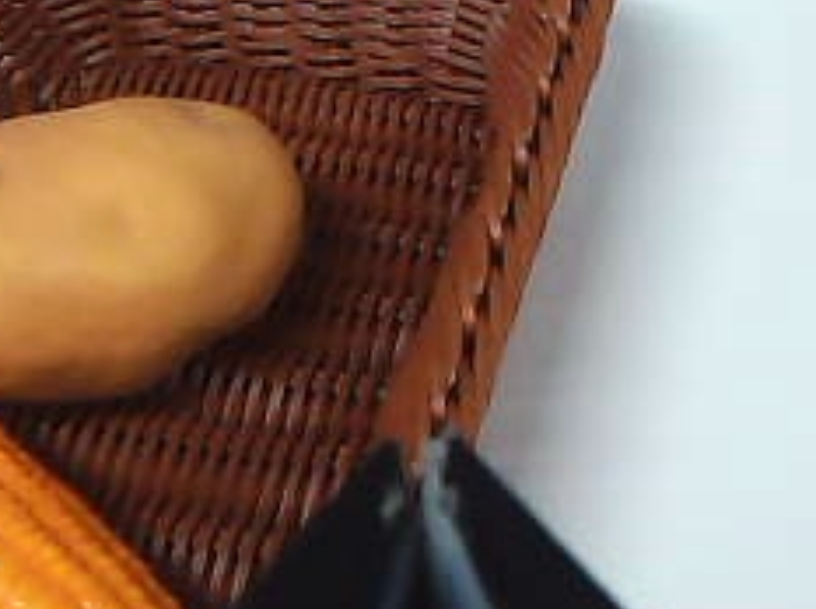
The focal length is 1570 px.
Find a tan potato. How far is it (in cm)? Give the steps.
Pixel: (96, 243)
Edges: (69, 111), (121, 393)
Span in the image = sqrt((121 - 69)**2 + (393 - 111)**2) = 287 px
Real span ~ 6.3 cm
Distance = focal length * real span / span in the image = 1570 * 6.3 / 287 = 34.5 cm
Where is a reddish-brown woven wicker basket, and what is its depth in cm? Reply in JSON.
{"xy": [408, 15], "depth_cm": 41.2}
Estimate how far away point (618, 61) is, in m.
0.44
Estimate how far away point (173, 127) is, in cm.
34.6
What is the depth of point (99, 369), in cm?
33.8
